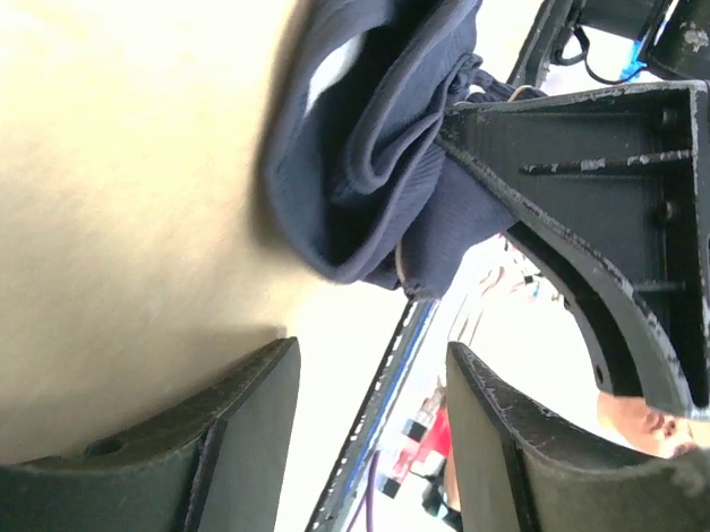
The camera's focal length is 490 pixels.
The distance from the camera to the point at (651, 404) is 14.9 cm.
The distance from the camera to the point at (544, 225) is 15.4 cm.
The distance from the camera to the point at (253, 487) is 9.8 cm.
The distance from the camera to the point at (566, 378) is 112.6 cm.
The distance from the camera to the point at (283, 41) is 8.8 cm.
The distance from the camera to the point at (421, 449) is 100.3 cm.
